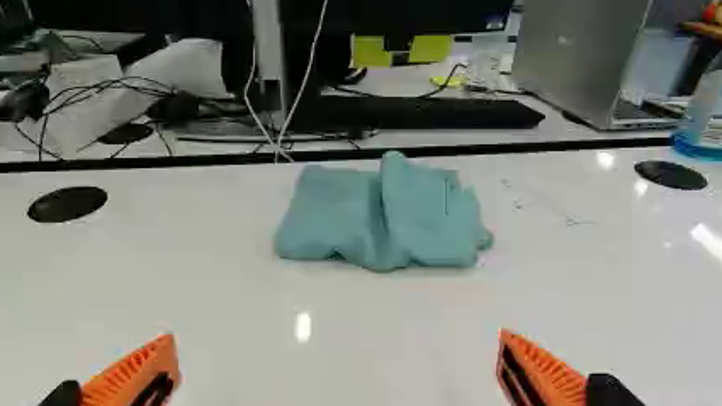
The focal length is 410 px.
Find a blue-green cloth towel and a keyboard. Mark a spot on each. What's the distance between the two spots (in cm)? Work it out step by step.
Blue-green cloth towel: at (401, 214), depth ~ 44.7 cm
Keyboard: at (327, 112), depth ~ 68.1 cm
Gap across the image ~ 21.3 cm
Depth gap = 68.1 - 44.7 = 23.4 cm
Distance = sqrt(gap across the image**2 + depth gap**2) = sqrt(21.3**2 + 23.4**2) = 31.6 cm
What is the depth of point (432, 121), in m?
0.70
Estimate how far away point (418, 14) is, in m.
0.66
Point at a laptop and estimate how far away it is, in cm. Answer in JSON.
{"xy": [583, 19], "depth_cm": 68.3}
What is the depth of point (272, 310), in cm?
35.4
